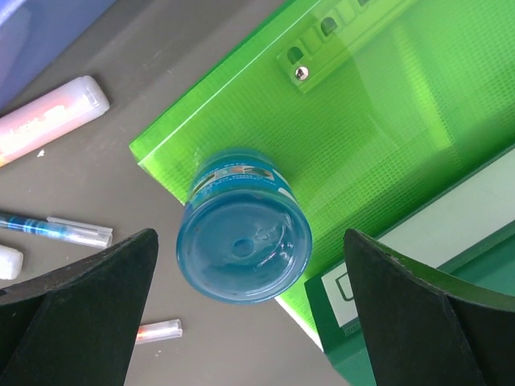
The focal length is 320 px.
lateral correction for the translucent green plastic folder near <376, 100>: right
sideways offset of the pen near <61, 229> from fingertips (cm; use signs: + is right): -13.2
